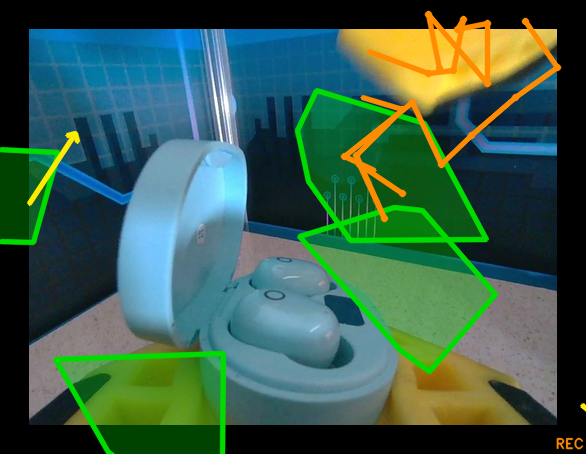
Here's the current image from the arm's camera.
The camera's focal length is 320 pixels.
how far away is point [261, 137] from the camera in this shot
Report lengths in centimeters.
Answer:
around 73.6 centimeters
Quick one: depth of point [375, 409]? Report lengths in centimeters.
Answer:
around 5.3 centimeters
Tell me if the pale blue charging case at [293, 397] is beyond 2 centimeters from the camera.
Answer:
yes
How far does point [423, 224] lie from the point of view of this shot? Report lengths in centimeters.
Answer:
around 62.8 centimeters
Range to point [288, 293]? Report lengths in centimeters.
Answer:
around 6.2 centimeters
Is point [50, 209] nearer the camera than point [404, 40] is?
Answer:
no
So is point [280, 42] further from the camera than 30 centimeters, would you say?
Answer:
yes
